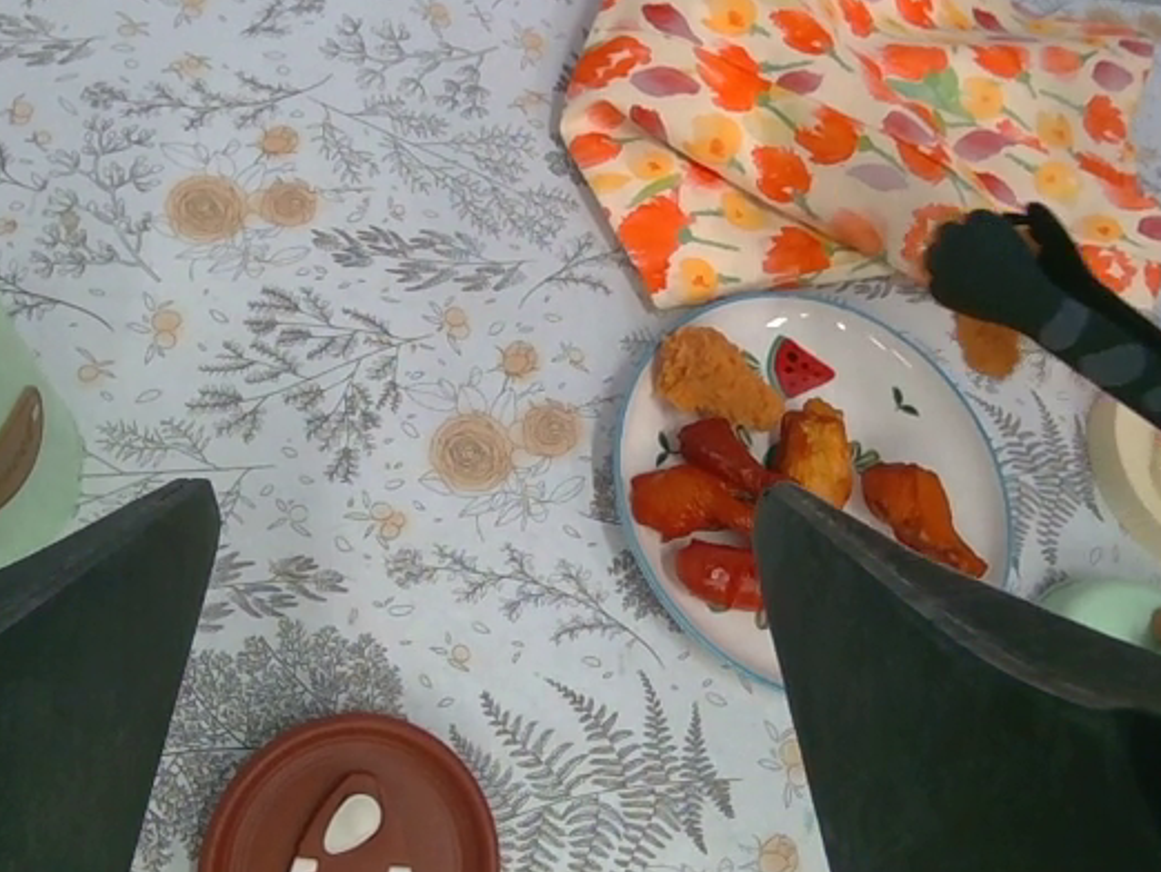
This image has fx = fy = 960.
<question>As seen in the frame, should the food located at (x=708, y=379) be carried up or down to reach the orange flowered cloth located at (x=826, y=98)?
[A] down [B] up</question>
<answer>B</answer>
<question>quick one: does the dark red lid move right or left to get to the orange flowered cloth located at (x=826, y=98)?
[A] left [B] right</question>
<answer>B</answer>
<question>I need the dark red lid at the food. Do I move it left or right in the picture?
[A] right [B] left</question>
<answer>A</answer>
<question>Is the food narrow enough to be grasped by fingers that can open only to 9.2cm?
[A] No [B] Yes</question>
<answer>B</answer>
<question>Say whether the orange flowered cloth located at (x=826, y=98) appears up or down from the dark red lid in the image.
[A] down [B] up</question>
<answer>B</answer>
